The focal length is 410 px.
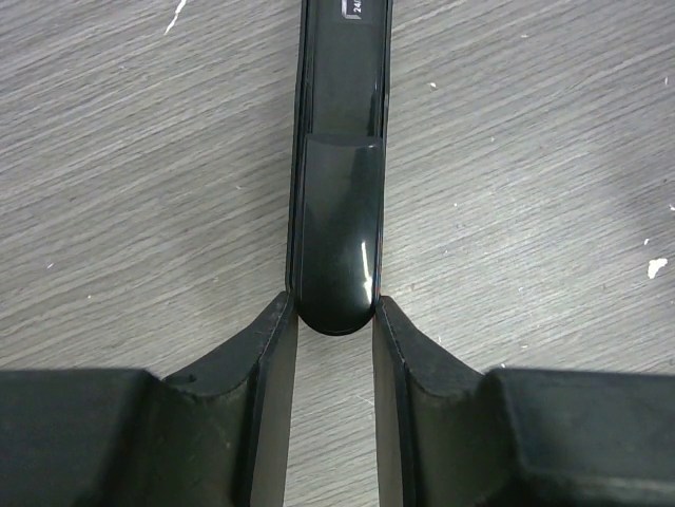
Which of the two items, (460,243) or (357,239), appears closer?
(357,239)

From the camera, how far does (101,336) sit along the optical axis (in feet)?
0.618

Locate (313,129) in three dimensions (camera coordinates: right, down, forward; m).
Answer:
(-0.008, -0.040, 0.131)

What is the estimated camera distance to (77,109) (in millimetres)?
179

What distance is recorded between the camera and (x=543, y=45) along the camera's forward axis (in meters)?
0.178

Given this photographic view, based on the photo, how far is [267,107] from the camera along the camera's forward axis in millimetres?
180

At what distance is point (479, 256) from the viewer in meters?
0.186

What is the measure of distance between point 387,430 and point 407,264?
112mm

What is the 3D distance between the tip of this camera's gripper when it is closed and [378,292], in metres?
0.023

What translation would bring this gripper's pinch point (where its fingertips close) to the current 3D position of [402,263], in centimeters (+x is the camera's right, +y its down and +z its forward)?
(3.1, -1.3, 3.7)

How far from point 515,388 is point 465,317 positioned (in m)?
0.162

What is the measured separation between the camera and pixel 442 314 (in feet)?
0.619

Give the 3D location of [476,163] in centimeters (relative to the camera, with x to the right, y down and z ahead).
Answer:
(6.2, -4.1, 18.3)

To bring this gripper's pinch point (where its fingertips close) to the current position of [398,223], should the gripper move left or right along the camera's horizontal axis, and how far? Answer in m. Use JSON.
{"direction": "right", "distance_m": 0.029}

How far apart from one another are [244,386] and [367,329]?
12.7cm

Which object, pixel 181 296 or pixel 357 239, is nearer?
pixel 357 239

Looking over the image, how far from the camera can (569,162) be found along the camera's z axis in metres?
0.183

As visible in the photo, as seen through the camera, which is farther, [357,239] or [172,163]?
[172,163]

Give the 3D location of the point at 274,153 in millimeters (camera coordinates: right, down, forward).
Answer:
(-28, -45, 182)

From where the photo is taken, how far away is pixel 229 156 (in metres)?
0.182

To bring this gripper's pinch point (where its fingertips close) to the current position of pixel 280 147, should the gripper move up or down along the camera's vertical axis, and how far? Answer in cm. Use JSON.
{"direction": "up", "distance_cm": 6.4}

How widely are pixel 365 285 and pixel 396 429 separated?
0.201 feet

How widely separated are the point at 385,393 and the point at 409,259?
0.107 meters

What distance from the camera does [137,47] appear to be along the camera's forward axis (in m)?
0.177
